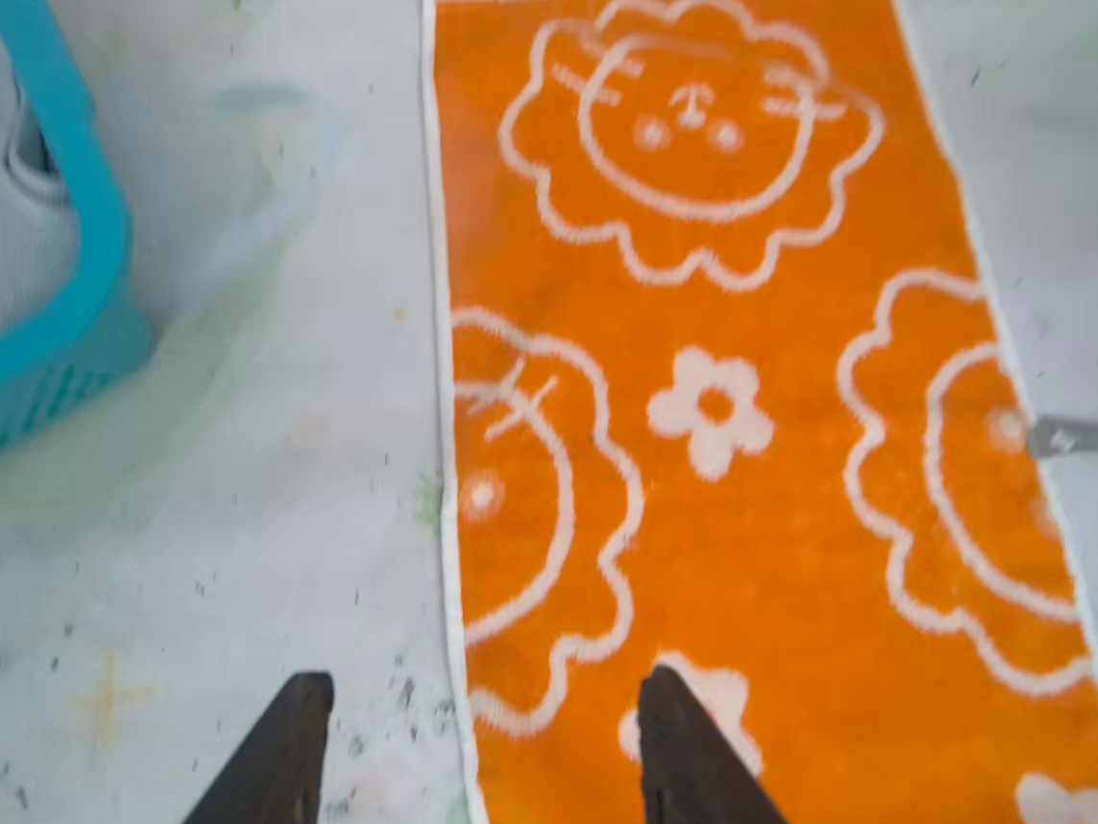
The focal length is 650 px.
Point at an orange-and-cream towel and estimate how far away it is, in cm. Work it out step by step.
Pixel: (743, 489)
Opposite edges: (447, 480), (1028, 457)
Apparent size = √((1028 - 447)² + (480 - 457)²) = 581 px
Physical size ≈ 24.0 cm
Depth = focal length × physical size / apparent size = 650 × 24.0 / 581 = 26.9 cm
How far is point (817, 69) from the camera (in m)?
0.324
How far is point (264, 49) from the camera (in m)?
0.327
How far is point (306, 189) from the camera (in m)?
0.305
